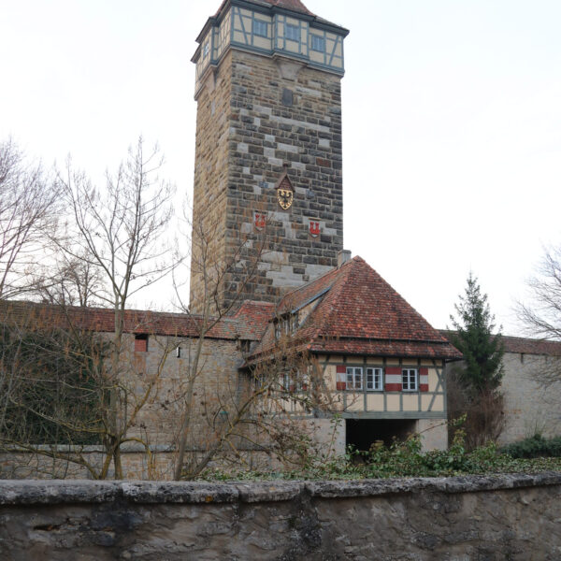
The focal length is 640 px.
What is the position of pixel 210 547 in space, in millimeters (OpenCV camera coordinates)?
(-347, 1331, 3211)

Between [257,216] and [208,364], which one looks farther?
[257,216]

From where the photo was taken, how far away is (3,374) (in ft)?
35.7

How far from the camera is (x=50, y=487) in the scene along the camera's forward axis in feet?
9.50

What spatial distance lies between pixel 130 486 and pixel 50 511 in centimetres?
37

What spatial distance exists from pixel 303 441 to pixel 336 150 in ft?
52.0

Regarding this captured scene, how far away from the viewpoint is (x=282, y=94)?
74.1 feet

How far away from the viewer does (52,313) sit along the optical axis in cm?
1332

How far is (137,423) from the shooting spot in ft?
50.9

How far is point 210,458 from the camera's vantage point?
8953mm

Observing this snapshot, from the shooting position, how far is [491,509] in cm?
416

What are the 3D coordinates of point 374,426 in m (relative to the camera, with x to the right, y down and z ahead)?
(2.50, 3.89, 17.12)

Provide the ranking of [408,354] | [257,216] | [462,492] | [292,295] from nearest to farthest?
1. [462,492]
2. [292,295]
3. [408,354]
4. [257,216]

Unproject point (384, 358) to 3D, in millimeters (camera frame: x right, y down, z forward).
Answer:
(2569, 1924, 15867)

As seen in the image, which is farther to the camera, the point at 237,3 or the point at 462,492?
the point at 237,3

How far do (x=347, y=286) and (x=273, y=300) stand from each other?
4.05 m

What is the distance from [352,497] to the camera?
12.0 feet

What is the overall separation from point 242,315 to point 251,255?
1.89 m

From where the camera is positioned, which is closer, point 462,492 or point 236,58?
point 462,492

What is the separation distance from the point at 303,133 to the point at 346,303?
27.4 ft

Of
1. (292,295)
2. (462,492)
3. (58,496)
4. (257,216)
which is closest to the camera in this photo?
(58,496)

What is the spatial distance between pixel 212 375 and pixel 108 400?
4.87m

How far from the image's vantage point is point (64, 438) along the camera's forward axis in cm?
1316
